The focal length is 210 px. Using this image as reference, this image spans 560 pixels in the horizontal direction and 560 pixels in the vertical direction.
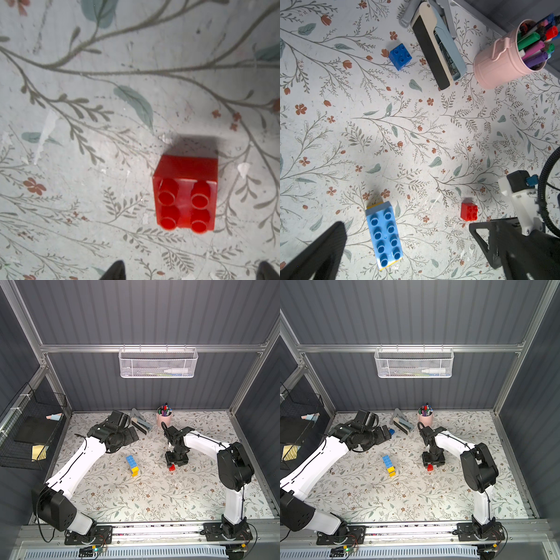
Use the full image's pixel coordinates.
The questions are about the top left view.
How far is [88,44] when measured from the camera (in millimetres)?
105

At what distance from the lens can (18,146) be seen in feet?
0.484

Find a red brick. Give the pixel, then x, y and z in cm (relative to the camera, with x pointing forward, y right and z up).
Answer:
(185, 194), at (9.9, 2.2, -2.5)

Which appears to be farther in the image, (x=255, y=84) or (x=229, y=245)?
(x=229, y=245)

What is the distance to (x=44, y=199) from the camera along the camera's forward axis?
0.164m

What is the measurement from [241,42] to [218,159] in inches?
2.11

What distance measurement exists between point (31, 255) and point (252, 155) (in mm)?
202

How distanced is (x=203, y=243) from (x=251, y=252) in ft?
0.113

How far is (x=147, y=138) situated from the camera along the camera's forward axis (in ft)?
0.378

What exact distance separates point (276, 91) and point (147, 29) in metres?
0.061

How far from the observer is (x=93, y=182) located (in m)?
0.142

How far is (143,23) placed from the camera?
0.302ft

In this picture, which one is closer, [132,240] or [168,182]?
[168,182]

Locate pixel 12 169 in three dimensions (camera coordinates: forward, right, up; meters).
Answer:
(0.159, -0.079, -0.019)

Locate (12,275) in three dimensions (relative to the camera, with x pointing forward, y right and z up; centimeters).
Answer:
(23.2, -11.9, -12.4)

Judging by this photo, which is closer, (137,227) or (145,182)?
(145,182)

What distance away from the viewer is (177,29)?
8.8 centimetres

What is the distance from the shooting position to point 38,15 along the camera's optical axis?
10.7 centimetres
